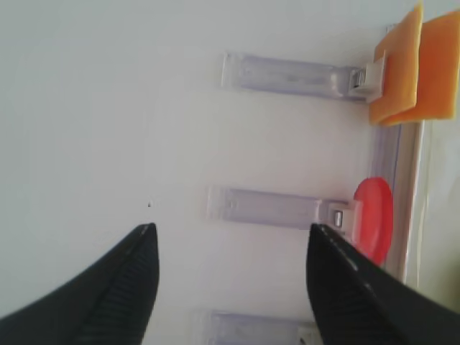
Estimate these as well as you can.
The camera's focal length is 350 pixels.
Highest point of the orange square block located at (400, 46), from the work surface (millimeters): 94
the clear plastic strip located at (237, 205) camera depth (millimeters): 372
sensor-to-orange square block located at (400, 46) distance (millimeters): 305
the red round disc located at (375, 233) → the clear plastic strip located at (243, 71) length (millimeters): 206
